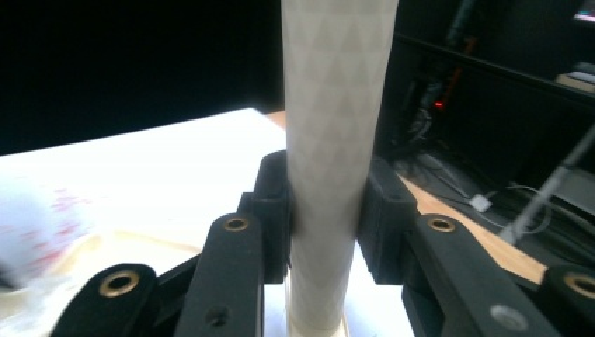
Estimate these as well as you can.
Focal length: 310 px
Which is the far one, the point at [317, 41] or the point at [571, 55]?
The point at [571, 55]
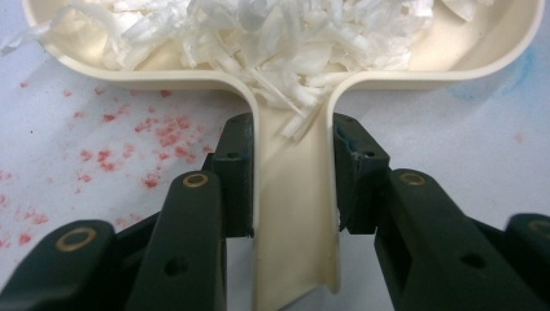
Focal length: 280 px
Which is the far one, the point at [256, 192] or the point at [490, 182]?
The point at [490, 182]
